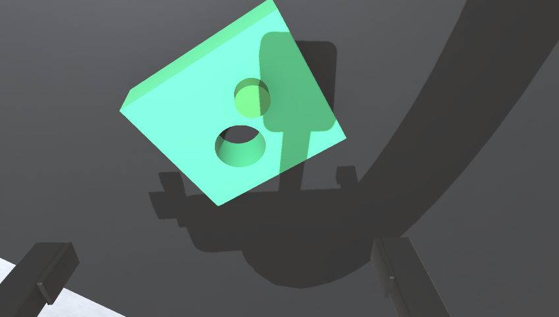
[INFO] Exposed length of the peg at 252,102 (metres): 0.009
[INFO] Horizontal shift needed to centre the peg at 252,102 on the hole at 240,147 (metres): 0.033
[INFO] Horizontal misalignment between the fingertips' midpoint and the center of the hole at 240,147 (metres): 0.015
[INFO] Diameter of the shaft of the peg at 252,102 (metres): 0.017
